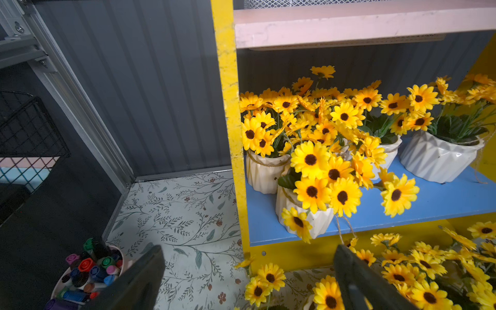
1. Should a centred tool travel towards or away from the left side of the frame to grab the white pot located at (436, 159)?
away from
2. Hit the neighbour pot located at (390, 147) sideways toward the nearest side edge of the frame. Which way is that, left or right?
right
